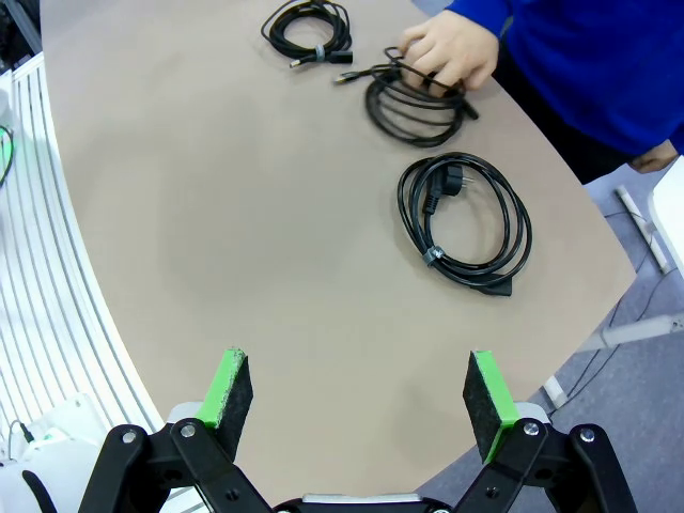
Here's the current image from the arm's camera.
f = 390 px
Point (84,472) lies at roughly 36.5 cm from the camera.
For point (603,417) versus point (517,284), closer to the camera is point (517,284).
By my estimate, point (605,228) is 45.5 cm from the camera.
From the lens, point (88,65) is about 45.4 cm away.
Point (153,259) sits 38.3 cm from the camera.
In this image, the depth of point (438,58) is roughly 42.3 cm.
The distance separating point (153,259) and point (88,65) is roughly 37.3 cm.
